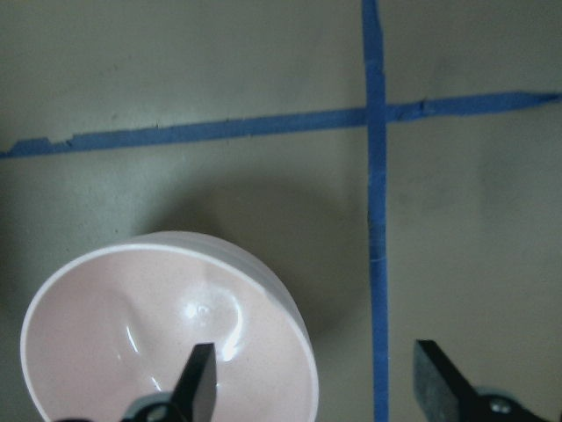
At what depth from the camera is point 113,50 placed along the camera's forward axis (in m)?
0.217

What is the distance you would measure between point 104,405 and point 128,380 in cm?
2.0

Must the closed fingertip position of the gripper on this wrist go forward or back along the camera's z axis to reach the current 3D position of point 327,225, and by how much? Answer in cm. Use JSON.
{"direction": "forward", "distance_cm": 7.6}

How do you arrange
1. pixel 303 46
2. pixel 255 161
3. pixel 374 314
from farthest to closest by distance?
1. pixel 374 314
2. pixel 255 161
3. pixel 303 46

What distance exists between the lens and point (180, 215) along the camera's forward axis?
243 millimetres

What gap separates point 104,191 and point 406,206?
0.177 m

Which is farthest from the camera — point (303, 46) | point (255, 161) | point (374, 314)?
point (374, 314)

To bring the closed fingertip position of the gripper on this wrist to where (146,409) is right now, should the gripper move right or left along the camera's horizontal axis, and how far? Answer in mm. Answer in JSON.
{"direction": "left", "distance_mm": 47}

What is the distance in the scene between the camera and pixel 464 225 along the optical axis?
0.228m

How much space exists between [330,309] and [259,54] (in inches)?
6.06

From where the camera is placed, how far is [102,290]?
0.231 metres

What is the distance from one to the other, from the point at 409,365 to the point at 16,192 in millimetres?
269

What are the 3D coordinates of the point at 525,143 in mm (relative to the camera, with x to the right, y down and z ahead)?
(125, -34, 211)

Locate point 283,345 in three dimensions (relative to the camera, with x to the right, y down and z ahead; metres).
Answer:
(-0.002, 0.079, 0.232)

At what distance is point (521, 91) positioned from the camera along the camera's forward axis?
0.204 meters

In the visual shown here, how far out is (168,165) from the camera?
0.234 meters

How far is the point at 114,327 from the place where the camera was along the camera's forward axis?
25.1 centimetres

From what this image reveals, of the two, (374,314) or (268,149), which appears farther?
(374,314)

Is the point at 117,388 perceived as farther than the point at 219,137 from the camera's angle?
Yes

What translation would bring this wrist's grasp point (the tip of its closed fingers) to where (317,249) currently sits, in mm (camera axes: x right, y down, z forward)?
(8, -36, 81)

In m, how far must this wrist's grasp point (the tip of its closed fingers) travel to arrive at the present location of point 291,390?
0.075

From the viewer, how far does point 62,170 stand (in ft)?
0.791

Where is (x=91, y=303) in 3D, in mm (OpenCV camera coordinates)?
(-110, 54, 229)

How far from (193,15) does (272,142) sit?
7.6 cm

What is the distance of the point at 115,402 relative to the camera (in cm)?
24.3

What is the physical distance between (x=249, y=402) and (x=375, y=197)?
0.144m

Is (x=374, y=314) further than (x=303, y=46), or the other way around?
(x=374, y=314)
